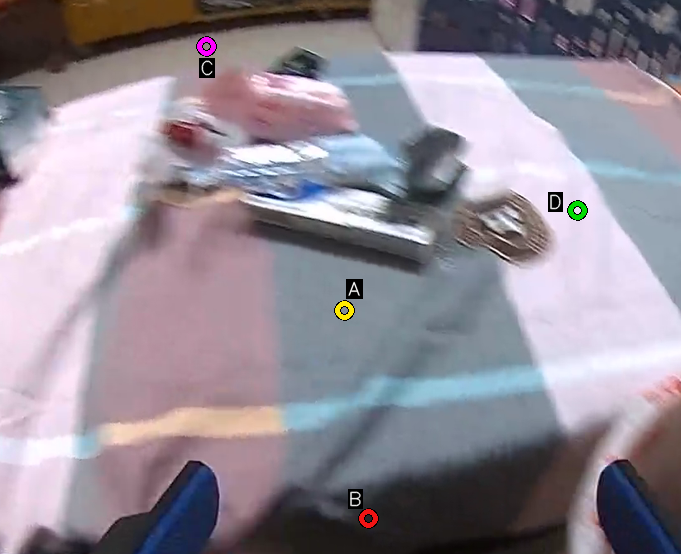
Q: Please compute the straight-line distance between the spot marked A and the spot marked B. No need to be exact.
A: approximately 12 cm
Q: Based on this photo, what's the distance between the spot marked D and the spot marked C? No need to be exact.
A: approximately 205 cm
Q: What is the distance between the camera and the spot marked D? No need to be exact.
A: approximately 39 cm
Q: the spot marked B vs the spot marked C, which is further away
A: the spot marked C
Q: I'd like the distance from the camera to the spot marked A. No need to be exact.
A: approximately 31 cm
